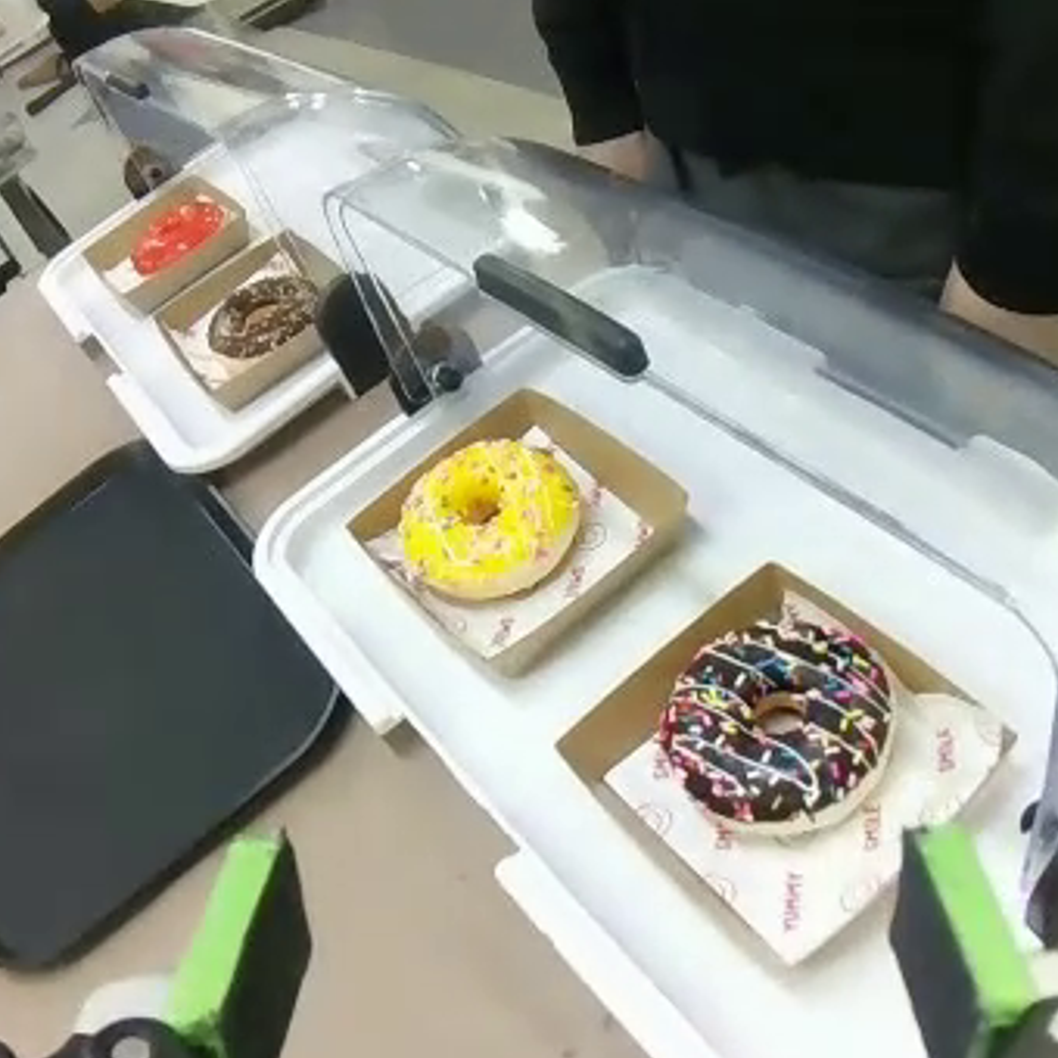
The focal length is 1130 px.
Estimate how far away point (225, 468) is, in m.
0.755
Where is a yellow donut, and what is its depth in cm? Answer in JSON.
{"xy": [496, 514], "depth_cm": 58.1}
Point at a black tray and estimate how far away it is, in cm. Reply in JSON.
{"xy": [107, 689], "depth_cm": 65.8}
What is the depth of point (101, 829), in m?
0.583
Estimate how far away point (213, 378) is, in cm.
79.2
